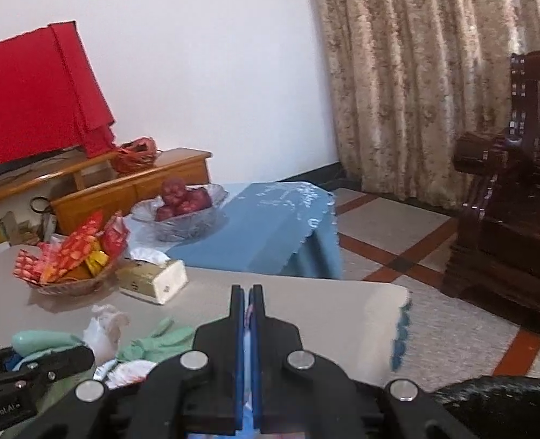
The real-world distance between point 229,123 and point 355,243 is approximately 1.123m.
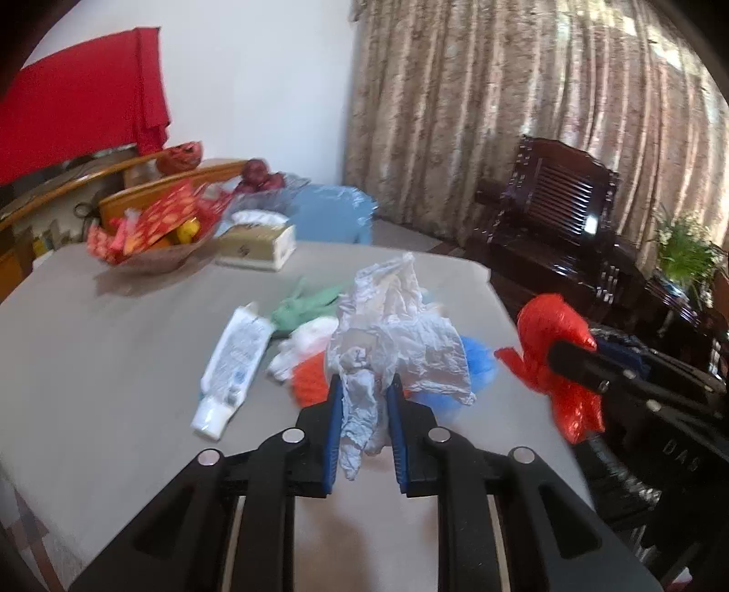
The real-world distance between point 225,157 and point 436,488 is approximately 1.987m.
